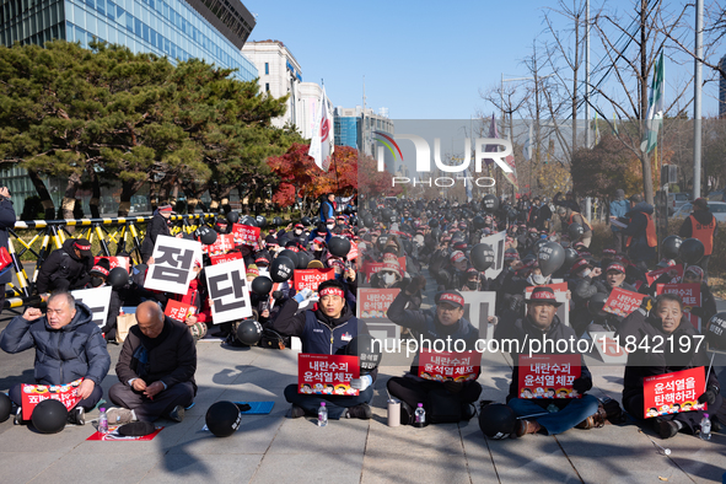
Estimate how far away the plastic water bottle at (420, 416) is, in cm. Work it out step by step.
Opposite edges: (420, 402), (419, 427)
Actual size ≈ 23.3 cm
Size in the image = √((420 - 419)² + (427 - 402)²) = 25 px
Focal length ≈ 560 px
Depth = focal length · actual size / size in the image = 560 · 23.3 / 25 = 521.9 cm
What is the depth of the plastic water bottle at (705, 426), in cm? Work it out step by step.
Opposite edges: (705, 412), (705, 439)
Actual size ≈ 23.4 cm
Size in the image = 439 - 412 = 27 px
Depth = focal length · actual size / size in the image = 560 · 23.4 / 27 = 485.3 cm
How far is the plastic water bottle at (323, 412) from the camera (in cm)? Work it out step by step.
Opposite edges: (322, 401), (322, 426)
Actual size ≈ 23.9 cm
Size in the image = 426 - 401 = 25 px
Depth = focal length · actual size / size in the image = 560 · 23.9 / 25 = 535.4 cm
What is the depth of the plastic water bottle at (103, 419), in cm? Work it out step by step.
Opposite edges: (103, 406), (103, 433)
Actual size ≈ 24.5 cm
Size in the image = 433 - 406 = 27 px
Depth = focal length · actual size / size in the image = 560 · 24.5 / 27 = 508.1 cm
